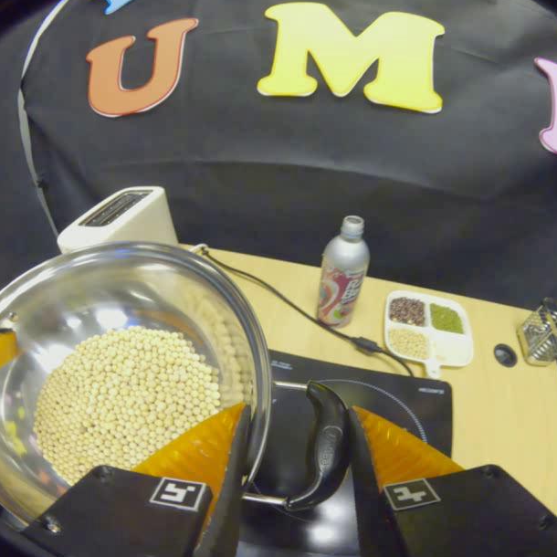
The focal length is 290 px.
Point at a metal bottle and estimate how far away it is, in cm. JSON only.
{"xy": [342, 271], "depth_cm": 38.3}
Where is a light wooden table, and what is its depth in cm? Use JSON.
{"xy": [509, 417], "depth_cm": 31.2}
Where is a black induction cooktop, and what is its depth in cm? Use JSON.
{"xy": [391, 399], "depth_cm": 31.5}
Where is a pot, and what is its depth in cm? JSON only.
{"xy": [117, 319], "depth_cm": 23.4}
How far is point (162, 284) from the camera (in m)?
0.227
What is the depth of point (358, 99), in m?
0.420
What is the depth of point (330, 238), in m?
0.650
